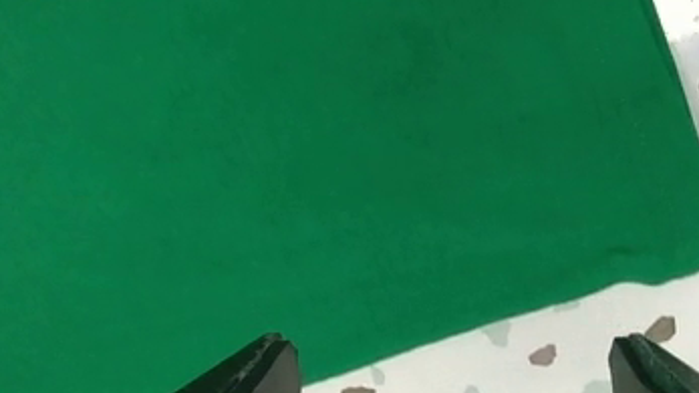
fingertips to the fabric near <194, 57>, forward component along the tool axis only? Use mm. 102 millimetres.
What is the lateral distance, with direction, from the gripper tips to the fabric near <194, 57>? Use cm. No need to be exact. 7 centimetres left.
